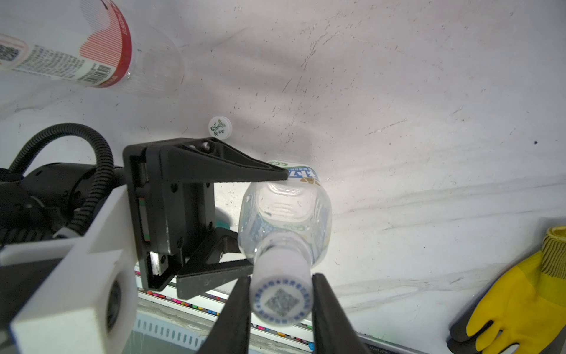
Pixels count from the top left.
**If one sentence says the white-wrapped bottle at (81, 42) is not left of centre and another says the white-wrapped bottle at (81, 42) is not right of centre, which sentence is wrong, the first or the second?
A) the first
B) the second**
A

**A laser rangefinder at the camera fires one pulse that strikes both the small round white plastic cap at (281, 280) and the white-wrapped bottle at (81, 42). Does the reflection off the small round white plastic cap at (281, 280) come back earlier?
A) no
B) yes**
B

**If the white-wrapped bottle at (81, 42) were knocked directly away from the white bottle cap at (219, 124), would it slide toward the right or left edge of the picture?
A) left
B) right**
A

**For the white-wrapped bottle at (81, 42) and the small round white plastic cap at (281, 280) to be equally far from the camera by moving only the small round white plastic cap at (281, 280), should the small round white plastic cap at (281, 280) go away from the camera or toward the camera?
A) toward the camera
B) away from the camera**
B

